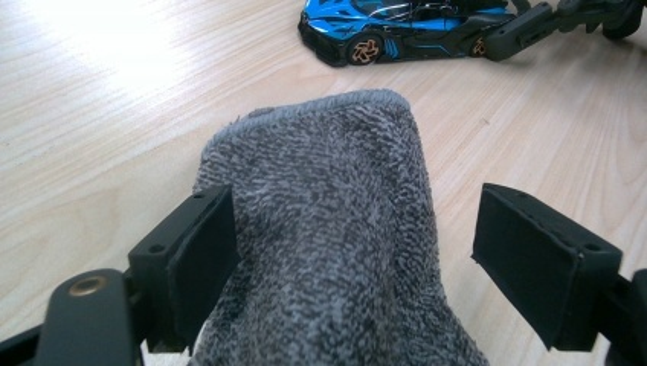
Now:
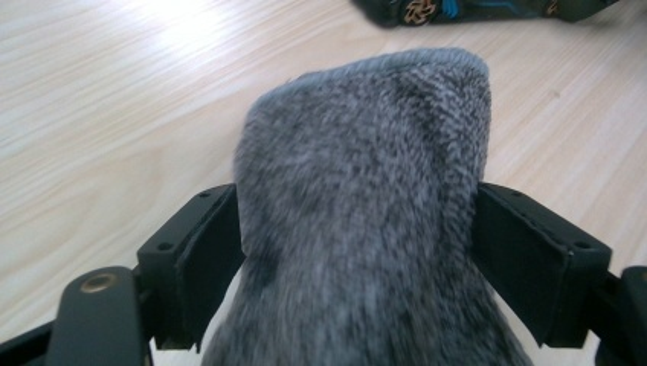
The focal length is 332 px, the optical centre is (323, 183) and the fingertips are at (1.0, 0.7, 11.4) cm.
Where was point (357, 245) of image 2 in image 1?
[320, 262]
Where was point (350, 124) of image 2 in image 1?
[305, 156]
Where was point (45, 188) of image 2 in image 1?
out of view
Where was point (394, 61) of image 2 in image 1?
[339, 101]
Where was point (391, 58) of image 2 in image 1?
[336, 99]
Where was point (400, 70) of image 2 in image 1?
[345, 108]
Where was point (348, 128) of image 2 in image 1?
[304, 160]
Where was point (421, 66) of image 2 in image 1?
[364, 104]
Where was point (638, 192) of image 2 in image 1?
[559, 203]
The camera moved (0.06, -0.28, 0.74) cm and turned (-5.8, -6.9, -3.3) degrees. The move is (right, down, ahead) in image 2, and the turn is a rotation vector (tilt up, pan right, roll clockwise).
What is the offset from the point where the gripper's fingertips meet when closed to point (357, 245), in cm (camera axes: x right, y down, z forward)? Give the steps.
Same point in image 1: (320, 262)
Lens distortion: small
With the camera's turn undone = (320, 262) rotated by (5.8, 6.9, 3.3) degrees = (356, 228)
Shift in y = 228 - 245 = -17 px
Pixels from centre = 228 - 183 = 45 px
Depth = (focal length * move down - pixels from centre * move ahead) / shift = (332 * (-0.28) - 45 * 0.74) / (-17) = (-92.96 - 33.3) / (-17) = -126.26 / (-17) = 7.4 cm
Right of the camera = (x - centre x) * depth / focal length = (357 - 323) * 7.4 / 332 = 0.8 cm
Down from the camera = (y - centre y) * depth / focal length = (245 - 183) * 7.4 / 332 = 1.4 cm
From the fingertips = (right, down, depth) - fingertips = (0.8, 1.4, 7.4) - (1.0, 0.7, 11.4) = (-0.2, 0.7, -4.0) cm
Between the fingers? maybe
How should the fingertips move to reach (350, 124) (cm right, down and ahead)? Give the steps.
Same point in image 1: (305, 156)
Lens distortion: small
With the camera's turn undone = (305, 156) rotated by (5.8, 6.9, 3.3) degrees = (348, 122)
Shift in x = 348 - 350 = -2 px, too small to triangulate
Depth by eye: about 9.8 cm
Right of the camera = (x - centre x) * depth / focal length = (350 - 323) * 9.8 / 332 = 0.8 cm
Down from the camera = (y - centre y) * depth / focal length = (124 - 183) * 9.8 / 332 = -1.7 cm
From the fingertips = (right, down, depth) - fingertips = (0.8, -1.7, 9.8) - (1.0, 0.7, 11.4) = (-0.2, -2.4, -1.6) cm
Between the fingers? no
